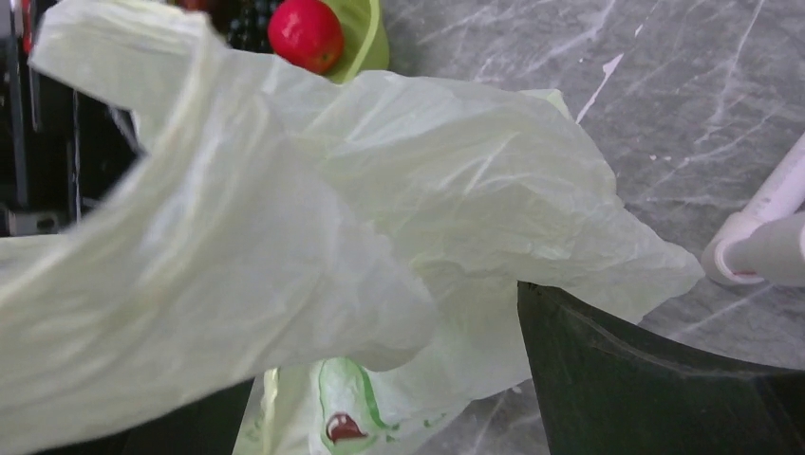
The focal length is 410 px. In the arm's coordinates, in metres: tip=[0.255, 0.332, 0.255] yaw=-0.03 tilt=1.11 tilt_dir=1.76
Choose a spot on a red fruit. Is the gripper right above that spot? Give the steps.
Red fruit: pixel (306, 33)
Where the gripper would land: (517, 293)
Offset right in the picture ≈ -0.187 m
Offset up in the picture ≈ 0.267 m
Picture right, in the arm's axes = (cos(yaw), sin(yaw)) = (cos(-0.03), sin(-0.03)) = (1.000, -0.030)
Picture up, in the arm's axes = (-sin(yaw), cos(yaw)) = (0.030, 1.000)
Move = offset right × picture right + offset up × picture up = -0.187 × (1.000, -0.030) + 0.267 × (0.030, 1.000) = (-0.179, 0.273) m
Goal = tip + move = (0.255, 0.332) + (-0.179, 0.273) = (0.076, 0.605) m
Length of the move = √((-0.179)² + 0.273²) = 0.326 m
Lined up (within 0.02 m)? 0.326 ≥ 0.02, so no
